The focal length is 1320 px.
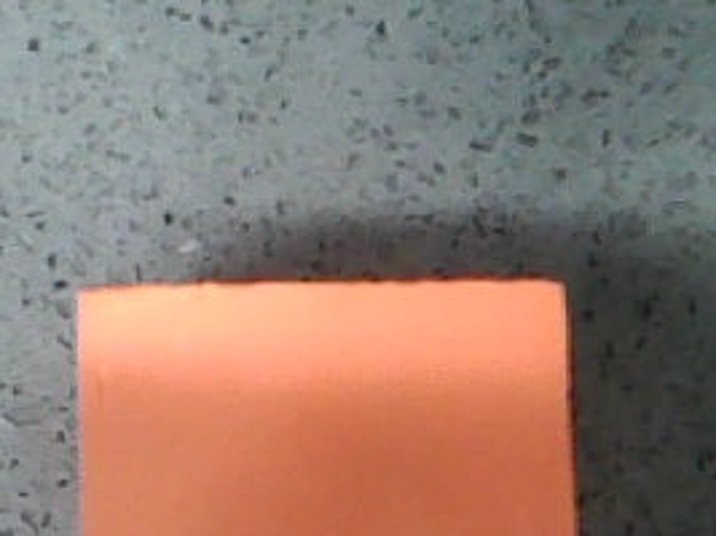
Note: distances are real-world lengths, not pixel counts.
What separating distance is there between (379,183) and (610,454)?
0.058 m

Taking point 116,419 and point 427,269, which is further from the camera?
point 427,269

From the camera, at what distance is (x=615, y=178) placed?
0.229 m

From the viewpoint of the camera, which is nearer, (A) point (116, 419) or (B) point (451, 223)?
(A) point (116, 419)

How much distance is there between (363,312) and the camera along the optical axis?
6.33 inches

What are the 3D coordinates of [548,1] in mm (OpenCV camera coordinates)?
(33, -47, 232)

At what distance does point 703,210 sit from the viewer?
0.751 feet

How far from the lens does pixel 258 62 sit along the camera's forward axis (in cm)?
22.6

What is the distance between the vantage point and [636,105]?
23.1cm

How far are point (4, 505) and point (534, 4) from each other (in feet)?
0.405

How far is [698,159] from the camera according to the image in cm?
23.0

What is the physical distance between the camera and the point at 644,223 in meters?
0.228

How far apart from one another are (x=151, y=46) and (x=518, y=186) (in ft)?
0.222

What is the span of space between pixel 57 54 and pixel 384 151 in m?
0.059

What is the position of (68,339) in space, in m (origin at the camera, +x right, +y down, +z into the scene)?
(-0.048, 0.012, 0.217)

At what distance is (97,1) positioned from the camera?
226mm

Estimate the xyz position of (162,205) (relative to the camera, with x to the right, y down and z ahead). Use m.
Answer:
(-0.033, -0.011, 0.221)

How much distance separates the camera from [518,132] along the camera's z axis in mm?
228

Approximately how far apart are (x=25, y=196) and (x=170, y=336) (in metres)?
0.073

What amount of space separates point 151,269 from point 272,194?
24 millimetres
